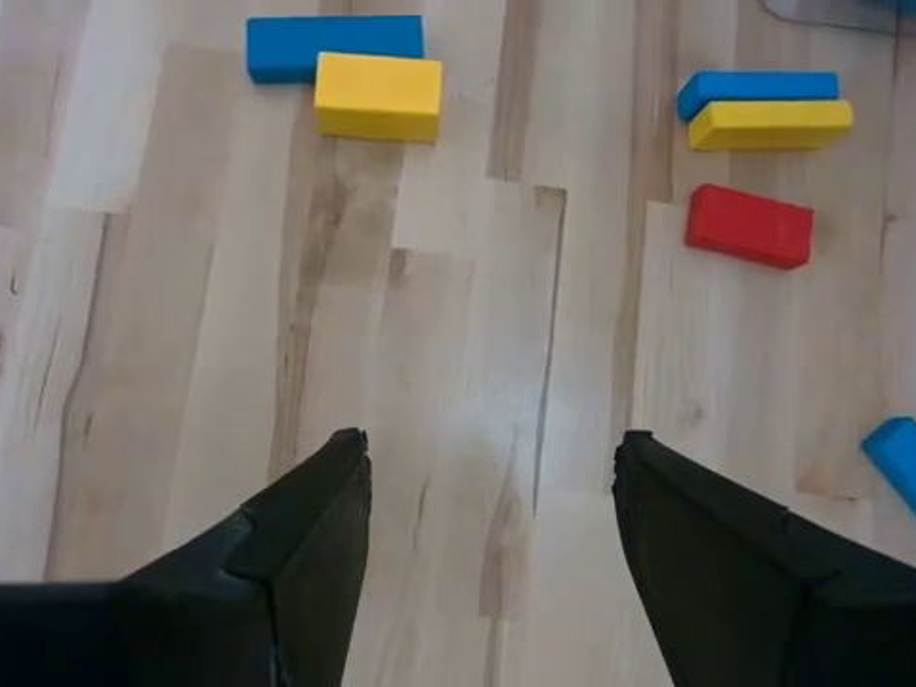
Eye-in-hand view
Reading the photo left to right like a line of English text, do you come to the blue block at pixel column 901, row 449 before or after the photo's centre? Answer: after
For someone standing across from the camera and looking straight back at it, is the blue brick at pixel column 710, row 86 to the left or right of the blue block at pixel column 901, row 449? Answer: right
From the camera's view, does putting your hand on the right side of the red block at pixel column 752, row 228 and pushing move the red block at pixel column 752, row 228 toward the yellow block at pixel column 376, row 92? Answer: yes
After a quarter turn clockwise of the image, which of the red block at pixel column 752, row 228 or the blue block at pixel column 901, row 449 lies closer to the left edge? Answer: the blue block
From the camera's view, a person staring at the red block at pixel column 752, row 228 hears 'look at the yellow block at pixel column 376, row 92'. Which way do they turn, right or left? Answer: left
